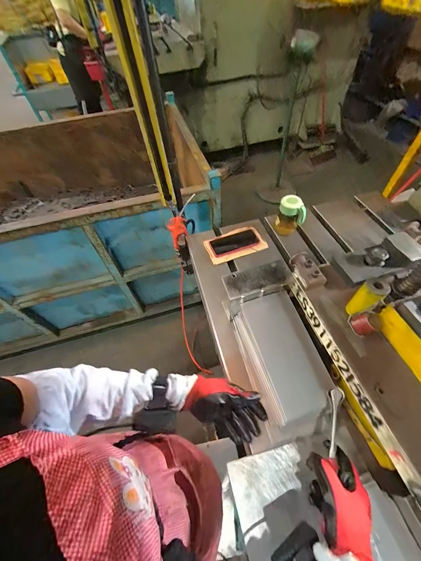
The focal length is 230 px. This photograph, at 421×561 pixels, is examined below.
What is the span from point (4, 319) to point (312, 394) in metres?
1.608

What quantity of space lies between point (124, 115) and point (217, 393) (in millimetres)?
1894

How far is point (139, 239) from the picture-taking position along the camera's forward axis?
3.892 ft

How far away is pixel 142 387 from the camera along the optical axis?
390 millimetres

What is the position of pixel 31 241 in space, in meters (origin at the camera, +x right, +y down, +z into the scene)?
(-0.816, -0.177, 1.068)

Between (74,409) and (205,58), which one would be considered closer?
(74,409)

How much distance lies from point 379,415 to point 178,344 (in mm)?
1442

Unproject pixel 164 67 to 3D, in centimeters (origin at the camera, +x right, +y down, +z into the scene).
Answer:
(-40.5, -186.1, 204.6)

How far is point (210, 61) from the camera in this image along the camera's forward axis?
214.6 centimetres

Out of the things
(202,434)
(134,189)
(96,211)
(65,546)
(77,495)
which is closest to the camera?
(65,546)

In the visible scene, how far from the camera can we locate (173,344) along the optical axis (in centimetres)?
171.8

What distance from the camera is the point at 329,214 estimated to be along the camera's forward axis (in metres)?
0.917

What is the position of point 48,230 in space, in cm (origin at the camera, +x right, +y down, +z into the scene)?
(-66.9, -20.8, 96.6)

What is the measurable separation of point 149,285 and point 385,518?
4.573 feet

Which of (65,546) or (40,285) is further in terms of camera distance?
(40,285)

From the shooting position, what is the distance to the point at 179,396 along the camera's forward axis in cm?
40.2

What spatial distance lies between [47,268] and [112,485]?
125.4 centimetres

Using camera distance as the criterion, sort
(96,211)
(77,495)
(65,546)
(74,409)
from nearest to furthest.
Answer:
1. (65,546)
2. (77,495)
3. (74,409)
4. (96,211)

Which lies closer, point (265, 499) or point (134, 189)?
point (265, 499)

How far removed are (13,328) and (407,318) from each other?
180.2 cm

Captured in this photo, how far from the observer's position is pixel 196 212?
109.4 cm

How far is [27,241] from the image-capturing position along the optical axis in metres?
1.061

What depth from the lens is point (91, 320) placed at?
162.5cm
